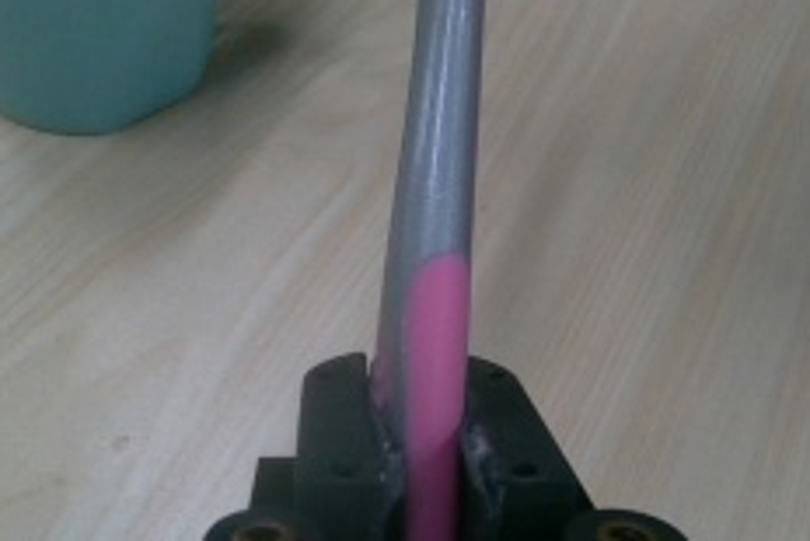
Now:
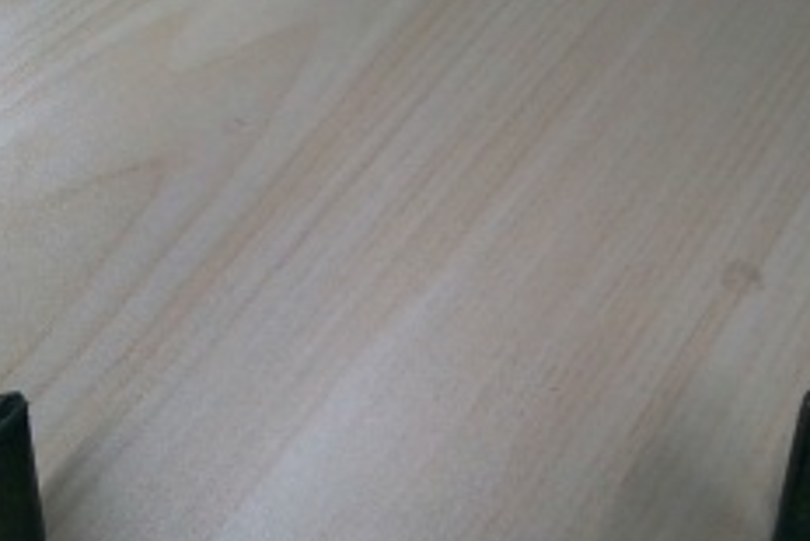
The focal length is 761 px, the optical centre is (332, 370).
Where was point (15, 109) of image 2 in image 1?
out of view
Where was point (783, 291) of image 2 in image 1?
out of view
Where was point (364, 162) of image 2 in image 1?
[225, 470]
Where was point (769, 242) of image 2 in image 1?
hidden
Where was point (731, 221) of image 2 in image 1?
hidden
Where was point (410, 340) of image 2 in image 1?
out of view
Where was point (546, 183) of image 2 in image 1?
hidden
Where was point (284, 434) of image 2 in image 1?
out of view
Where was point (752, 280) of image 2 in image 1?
out of view
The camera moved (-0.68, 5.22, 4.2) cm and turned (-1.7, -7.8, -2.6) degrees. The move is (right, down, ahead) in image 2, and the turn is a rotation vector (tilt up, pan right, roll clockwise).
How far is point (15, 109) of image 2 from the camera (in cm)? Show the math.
Same point in image 1: out of view, so can't triangulate
Estimated depth ≈ 13.5 cm
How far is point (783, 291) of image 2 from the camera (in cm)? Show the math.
Same point in image 1: out of view, so can't triangulate
Estimated depth ≈ 11.7 cm
